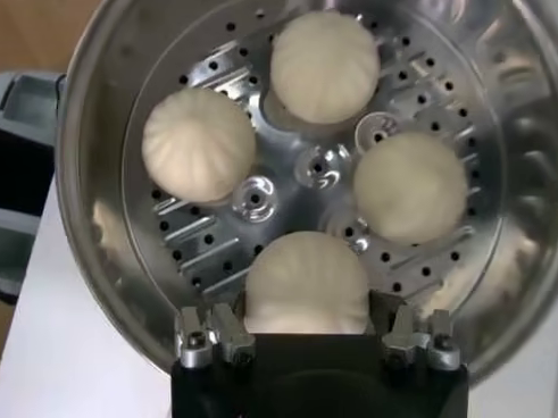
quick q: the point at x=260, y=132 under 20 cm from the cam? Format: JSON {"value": false}
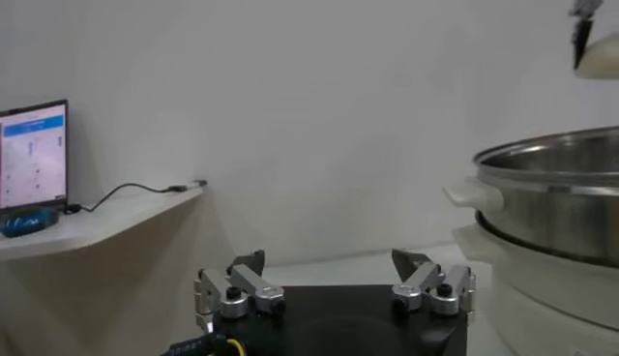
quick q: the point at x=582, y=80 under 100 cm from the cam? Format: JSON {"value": true}
